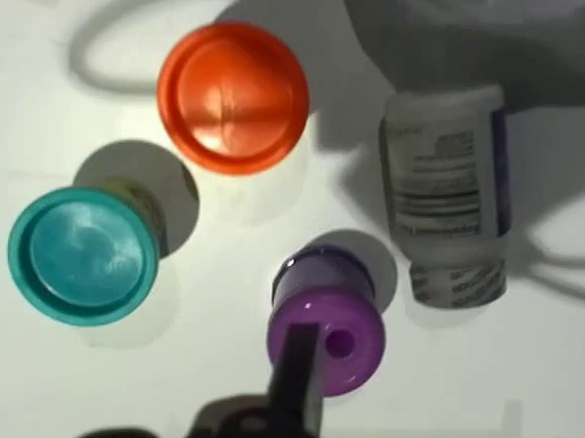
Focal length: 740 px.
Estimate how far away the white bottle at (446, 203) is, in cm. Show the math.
True span ≈ 8.4 cm
Endpoints: (438, 92), (455, 308)
Span in pixels = √((455 − 438)² + (308 − 92)²) = 217 px
Depth = focal length × true span / span in pixels = 740 × 8.4 / 217 = 28.6 cm
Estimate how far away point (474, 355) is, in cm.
35.1
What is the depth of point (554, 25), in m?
0.251
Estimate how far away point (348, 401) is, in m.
0.352
